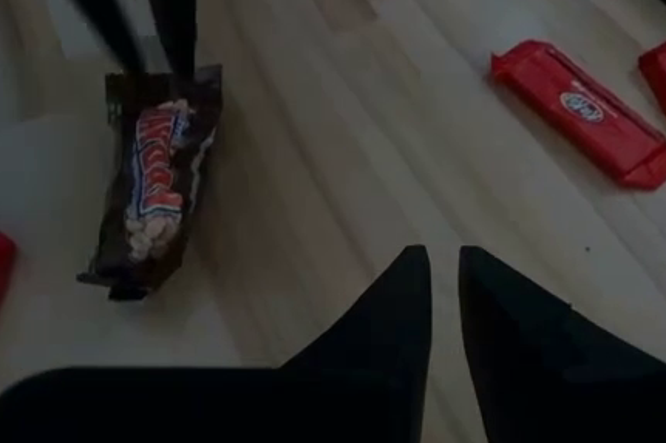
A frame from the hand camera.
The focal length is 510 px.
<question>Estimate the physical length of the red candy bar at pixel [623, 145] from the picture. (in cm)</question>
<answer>approx. 8.9 centimeters</answer>
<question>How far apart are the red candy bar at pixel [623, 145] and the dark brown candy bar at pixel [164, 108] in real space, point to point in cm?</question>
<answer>approx. 18.0 centimeters</answer>
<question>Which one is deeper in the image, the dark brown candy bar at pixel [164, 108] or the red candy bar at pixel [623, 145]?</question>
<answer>the red candy bar</answer>
